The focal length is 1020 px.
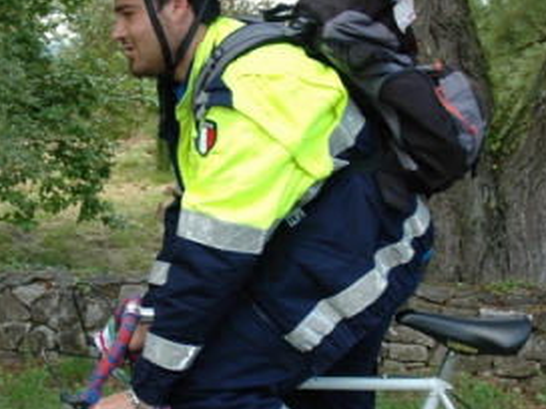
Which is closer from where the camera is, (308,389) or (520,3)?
(308,389)

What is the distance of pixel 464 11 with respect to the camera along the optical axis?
8.02 meters

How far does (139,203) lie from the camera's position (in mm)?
18624

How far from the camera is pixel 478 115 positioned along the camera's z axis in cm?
300

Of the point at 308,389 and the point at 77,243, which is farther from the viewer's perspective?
the point at 77,243

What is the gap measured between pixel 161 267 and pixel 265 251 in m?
0.31

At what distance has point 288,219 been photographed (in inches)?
111

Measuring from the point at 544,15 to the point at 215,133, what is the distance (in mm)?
18289

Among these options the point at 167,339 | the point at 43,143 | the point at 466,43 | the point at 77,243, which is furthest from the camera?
the point at 77,243

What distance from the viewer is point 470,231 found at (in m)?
8.08

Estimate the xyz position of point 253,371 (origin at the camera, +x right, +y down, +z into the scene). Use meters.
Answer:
(-0.05, 0.48, 2.87)

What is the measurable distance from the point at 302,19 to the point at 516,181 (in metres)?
5.55

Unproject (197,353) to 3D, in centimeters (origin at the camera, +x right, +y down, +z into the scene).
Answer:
(-21, 41, 276)

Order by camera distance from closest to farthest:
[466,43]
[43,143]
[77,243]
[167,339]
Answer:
[167,339] < [466,43] < [43,143] < [77,243]

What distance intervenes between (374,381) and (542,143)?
530 centimetres

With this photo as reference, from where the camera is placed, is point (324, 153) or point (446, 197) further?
point (446, 197)

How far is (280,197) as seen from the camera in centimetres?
264

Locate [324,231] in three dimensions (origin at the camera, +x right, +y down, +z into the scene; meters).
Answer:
(0.14, 0.08, 2.83)

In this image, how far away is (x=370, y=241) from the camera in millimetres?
2867

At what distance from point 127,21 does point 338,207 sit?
2.68 feet

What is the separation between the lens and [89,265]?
1305cm

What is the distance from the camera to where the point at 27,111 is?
1157cm

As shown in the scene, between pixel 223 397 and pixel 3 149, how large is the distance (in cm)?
745
